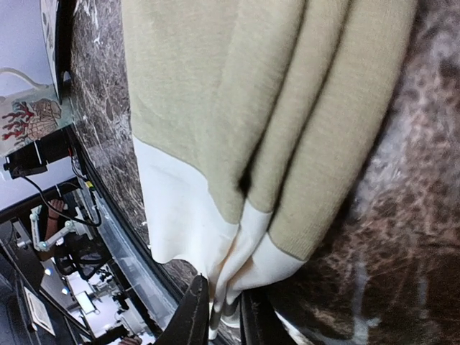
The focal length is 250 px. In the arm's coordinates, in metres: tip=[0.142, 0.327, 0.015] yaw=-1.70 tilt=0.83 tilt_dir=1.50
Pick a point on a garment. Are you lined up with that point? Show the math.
Garment: pixel (259, 97)
Spot straight below the gripper: (224, 297)
Offset right in the image: about 0.014 m
Offset up in the image: about 0.081 m
Image right, in the arm's axes = (cos(yaw), sin(yaw)) = (cos(-1.70), sin(-1.70)) = (-0.129, -0.992)
Image up, in the arm's axes = (-sin(yaw), cos(yaw)) = (0.992, -0.129)
Move = offset right * image right + offset up * image up = 0.014 * (-0.129, -0.992) + 0.081 * (0.992, -0.129) = (0.079, -0.024) m
Target = tip + move = (0.142, 0.327) + (0.079, -0.024) = (0.221, 0.303) m
Length of the move = sqrt(0.079^2 + (-0.024)^2) = 0.083 m
Lined up (within 0.02 m)? 0.083 >= 0.02, so no
